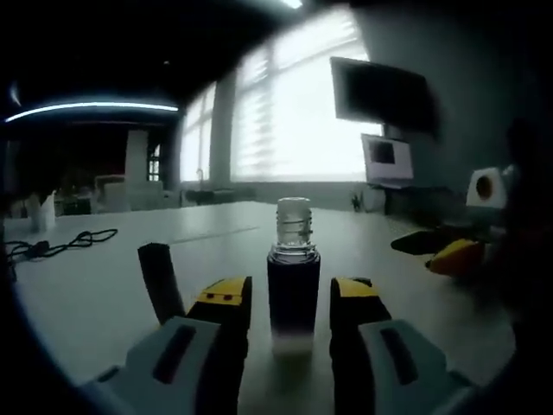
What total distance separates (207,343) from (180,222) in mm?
635

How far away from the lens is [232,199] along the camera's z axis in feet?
6.10

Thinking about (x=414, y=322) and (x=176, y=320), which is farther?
(x=414, y=322)

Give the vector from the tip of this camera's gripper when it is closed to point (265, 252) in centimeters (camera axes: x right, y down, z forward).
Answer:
(-2.9, 5.0, 21.8)

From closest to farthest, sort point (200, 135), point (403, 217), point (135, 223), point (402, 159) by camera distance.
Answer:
point (135, 223) < point (403, 217) < point (402, 159) < point (200, 135)

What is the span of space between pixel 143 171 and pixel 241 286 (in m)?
5.14

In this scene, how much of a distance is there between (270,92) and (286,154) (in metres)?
0.78

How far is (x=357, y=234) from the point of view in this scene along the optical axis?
0.45 metres

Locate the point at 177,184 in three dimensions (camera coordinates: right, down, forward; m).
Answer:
(-2.322, -0.352, 3.587)

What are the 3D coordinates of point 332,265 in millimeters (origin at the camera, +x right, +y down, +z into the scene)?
(81, 106, 276)

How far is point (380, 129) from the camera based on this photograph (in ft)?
3.42

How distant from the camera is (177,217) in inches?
26.95

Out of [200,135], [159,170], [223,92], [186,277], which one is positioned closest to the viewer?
[186,277]

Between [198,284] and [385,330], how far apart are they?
9.04 inches

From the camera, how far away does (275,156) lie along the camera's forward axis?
170.9cm

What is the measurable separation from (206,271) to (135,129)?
204.33 inches

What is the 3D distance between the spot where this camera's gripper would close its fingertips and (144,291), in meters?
0.19

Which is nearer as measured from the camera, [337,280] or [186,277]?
[337,280]

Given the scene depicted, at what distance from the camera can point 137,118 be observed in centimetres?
310.4

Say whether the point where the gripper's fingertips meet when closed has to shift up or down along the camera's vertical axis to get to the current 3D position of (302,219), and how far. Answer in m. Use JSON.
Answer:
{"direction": "up", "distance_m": 0.040}

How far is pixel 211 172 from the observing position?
258.0 centimetres

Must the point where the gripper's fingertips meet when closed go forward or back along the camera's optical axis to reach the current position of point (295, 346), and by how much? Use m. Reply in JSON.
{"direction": "back", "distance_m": 0.028}

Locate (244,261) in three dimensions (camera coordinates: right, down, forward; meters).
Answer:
(-0.066, 0.105, 0.299)

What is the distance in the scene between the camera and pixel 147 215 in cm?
68.8

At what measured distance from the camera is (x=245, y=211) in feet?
2.85

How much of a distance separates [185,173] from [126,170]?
1.92 m

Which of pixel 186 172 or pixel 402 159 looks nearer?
pixel 402 159
